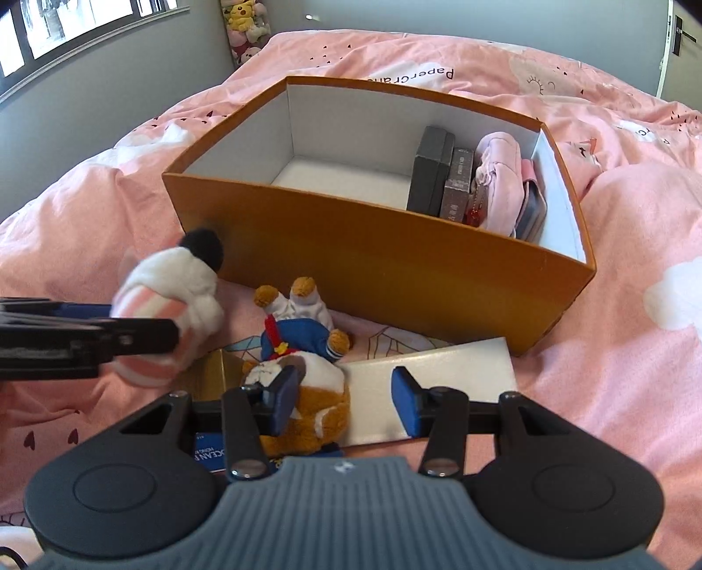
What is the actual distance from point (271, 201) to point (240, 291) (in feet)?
0.376

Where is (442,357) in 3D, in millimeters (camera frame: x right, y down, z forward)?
(67, 41, 220)

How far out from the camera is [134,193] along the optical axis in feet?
0.996

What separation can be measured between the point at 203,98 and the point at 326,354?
2.244 feet

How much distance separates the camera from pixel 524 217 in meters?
0.259

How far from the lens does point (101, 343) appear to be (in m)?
0.108

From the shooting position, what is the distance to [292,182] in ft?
1.240

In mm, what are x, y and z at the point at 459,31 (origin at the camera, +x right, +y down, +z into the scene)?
(610, -1420, 1245)

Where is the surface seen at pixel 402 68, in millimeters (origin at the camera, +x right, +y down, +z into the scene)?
(113, -456, 534)

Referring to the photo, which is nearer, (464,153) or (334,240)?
(334,240)

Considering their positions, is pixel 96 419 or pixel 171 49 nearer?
pixel 96 419

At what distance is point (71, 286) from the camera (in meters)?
0.219

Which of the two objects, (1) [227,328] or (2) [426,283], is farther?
(1) [227,328]

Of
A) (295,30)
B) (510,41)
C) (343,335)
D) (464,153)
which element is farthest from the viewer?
(295,30)

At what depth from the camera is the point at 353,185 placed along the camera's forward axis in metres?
0.371

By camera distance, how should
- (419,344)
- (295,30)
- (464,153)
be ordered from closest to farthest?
(419,344), (464,153), (295,30)

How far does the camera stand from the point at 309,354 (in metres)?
0.179

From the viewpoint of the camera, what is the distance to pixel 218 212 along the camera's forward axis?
215 mm

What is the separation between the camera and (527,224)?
0.858 feet

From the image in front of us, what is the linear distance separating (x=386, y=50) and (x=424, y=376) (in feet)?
2.201

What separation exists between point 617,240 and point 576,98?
1.949 feet

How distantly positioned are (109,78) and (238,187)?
1.555 meters

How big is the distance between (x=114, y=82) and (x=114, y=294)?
1.476 m
